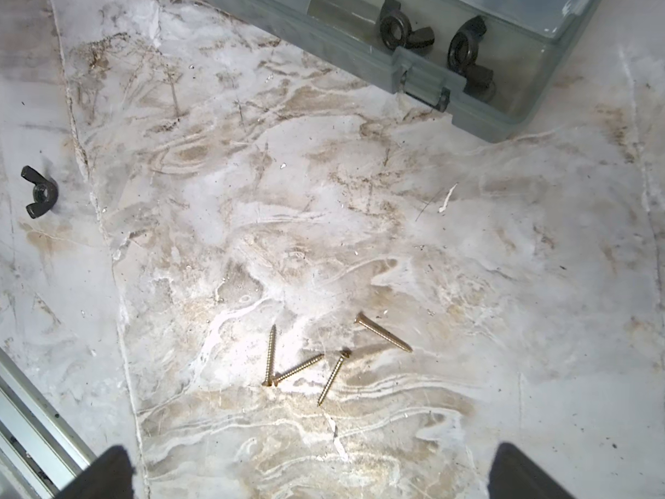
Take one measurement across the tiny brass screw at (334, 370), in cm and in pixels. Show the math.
Actual span ≈ 4.0 cm
Opposite edges: (317, 402), (347, 349)
Apparent span = √((347 - 317)² + (402 - 349)²) = 61 px
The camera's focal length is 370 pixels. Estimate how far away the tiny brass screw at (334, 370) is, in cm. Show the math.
Distance = focal length × actual span / apparent span = 370 × 4.0 / 61 = 24.3 cm
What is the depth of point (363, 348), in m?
0.24
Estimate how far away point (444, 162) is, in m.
0.23
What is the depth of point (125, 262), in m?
0.29
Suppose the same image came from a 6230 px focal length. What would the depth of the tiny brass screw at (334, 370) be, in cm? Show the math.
Distance = focal length × actual span / apparent span = 6230 × 4.0 / 61 = 408.5 cm
